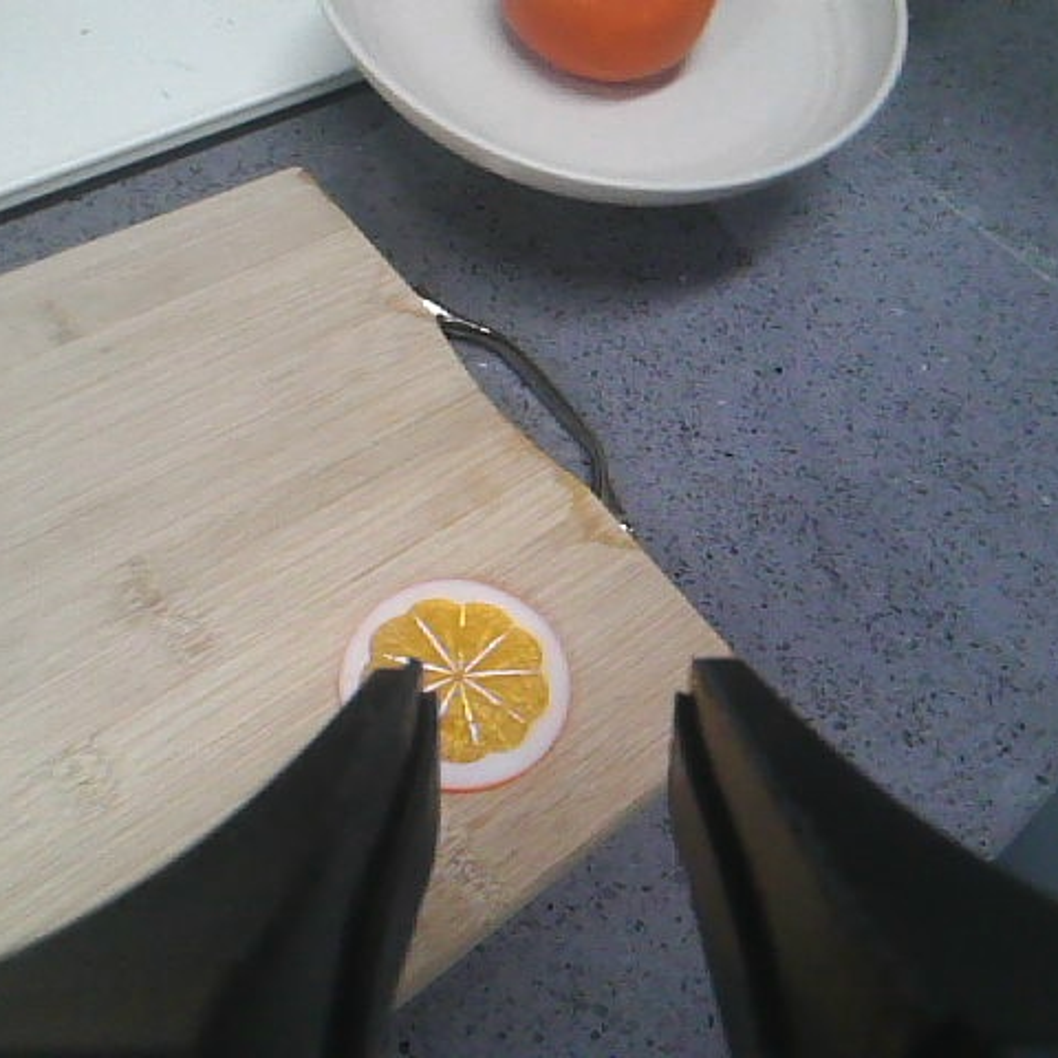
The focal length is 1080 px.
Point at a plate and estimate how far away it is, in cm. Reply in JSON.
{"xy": [783, 78], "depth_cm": 41.8}
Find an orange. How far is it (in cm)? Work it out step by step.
Location: (587, 38)
Edges: (521, 40), (695, 40)
Apparent size = 695 - 521 = 174 px
Actual size ≈ 6.5 cm
Depth = focal length · actual size / apparent size = 1080 · 6.5 / 174 = 40.3 cm
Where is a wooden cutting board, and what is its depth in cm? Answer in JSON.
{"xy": [150, 457], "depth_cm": 30.6}
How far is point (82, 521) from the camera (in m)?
0.292
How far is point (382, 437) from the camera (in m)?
0.319
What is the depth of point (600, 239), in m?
0.401
